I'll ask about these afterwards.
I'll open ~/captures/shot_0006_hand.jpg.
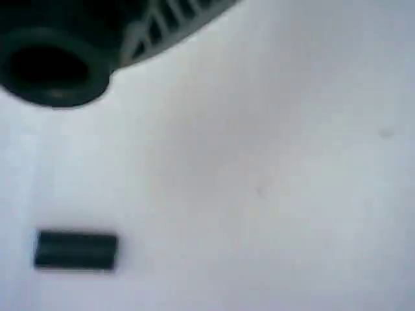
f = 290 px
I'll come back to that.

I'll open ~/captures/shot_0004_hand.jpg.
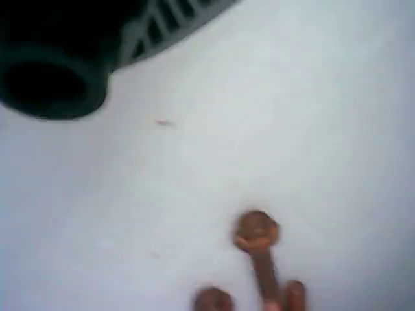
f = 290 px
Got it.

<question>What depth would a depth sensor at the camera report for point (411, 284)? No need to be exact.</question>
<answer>About 0.19 metres</answer>
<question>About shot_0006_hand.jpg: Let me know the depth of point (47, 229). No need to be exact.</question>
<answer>About 0.27 metres</answer>
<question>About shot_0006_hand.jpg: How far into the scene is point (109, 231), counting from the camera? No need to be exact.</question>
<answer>About 0.27 metres</answer>
